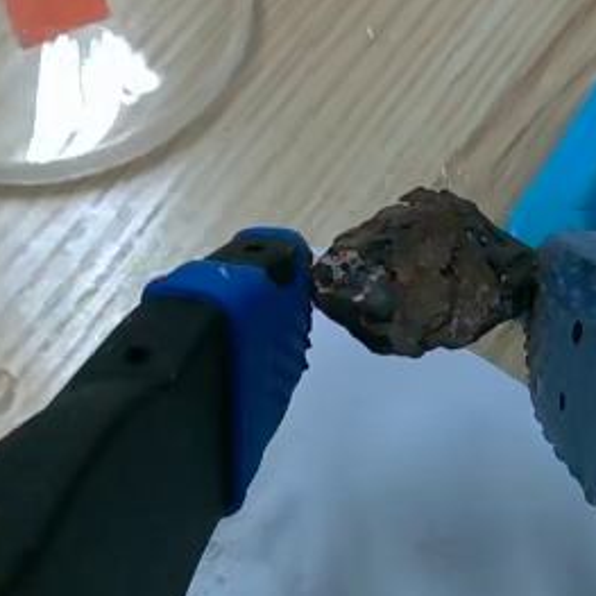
### In the real world, how wide is the brown mineral near (x=422, y=270)?
A: 54 mm B: 27 mm
B

